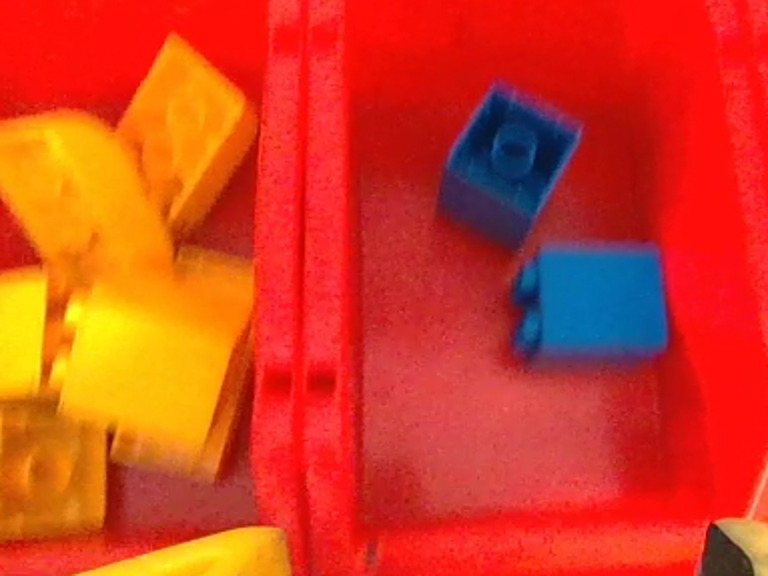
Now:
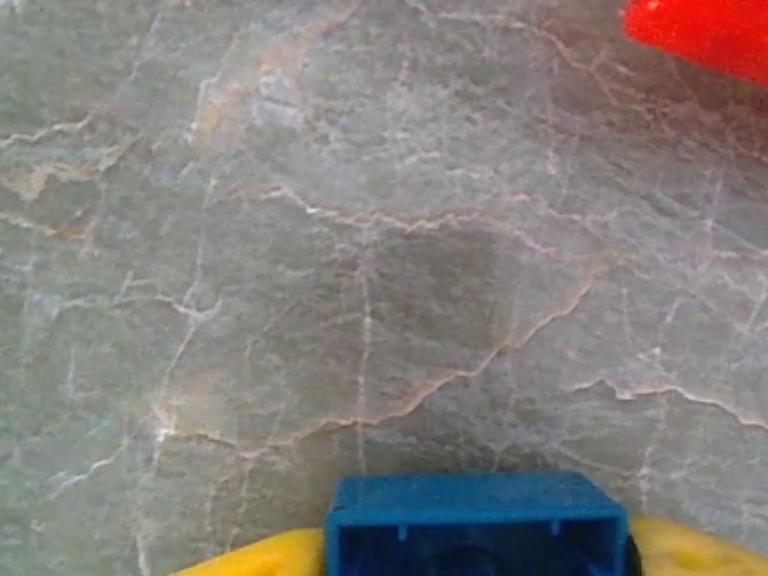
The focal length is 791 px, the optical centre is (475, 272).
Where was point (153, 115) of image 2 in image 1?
out of view
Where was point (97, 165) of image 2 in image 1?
out of view
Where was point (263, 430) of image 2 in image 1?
out of view
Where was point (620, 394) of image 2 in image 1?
out of view
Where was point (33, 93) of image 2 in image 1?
out of view
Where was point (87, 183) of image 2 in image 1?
out of view
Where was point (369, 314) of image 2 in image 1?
out of view
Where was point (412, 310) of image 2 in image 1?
out of view
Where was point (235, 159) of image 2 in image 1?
out of view
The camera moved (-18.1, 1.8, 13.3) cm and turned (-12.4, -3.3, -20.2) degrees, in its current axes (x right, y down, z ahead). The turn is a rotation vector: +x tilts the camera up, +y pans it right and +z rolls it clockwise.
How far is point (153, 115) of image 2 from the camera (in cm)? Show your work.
Match in image 1: out of view, so can't triangulate
Depth by eye ≈ 10.3 cm
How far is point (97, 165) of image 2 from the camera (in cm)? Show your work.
Match in image 1: out of view, so can't triangulate
Depth by eye ≈ 10.2 cm
